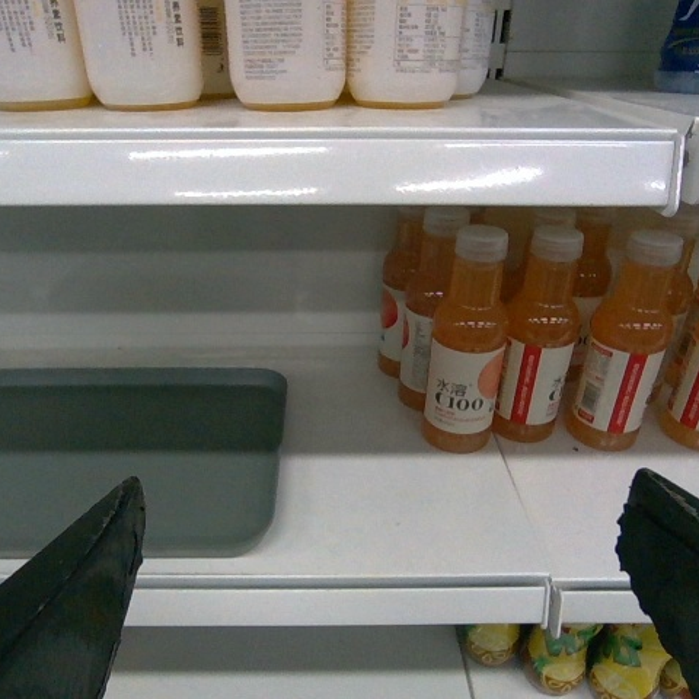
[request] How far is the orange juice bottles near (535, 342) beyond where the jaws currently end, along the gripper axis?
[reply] 0.364 metres.
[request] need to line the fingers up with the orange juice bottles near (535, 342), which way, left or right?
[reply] Right.
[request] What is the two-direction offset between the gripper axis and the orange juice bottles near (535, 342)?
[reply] 0.162 metres to the right, then 0.167 metres down.
